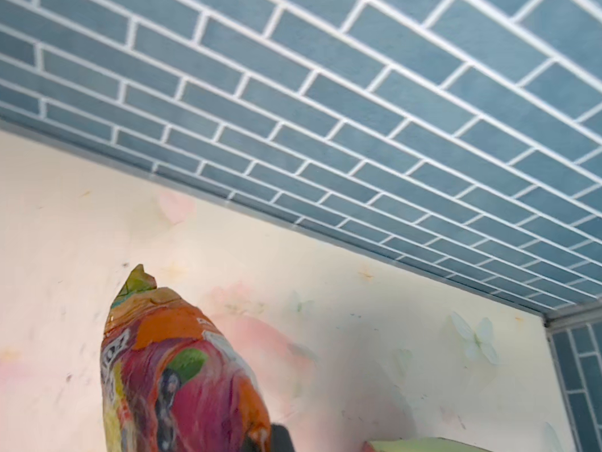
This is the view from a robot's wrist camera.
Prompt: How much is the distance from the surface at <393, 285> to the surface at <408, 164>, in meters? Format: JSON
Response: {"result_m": 0.250}

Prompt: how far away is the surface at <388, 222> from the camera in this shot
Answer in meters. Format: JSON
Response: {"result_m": 0.631}

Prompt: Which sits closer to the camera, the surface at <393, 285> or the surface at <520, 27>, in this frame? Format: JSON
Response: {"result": "surface at <520, 27>"}

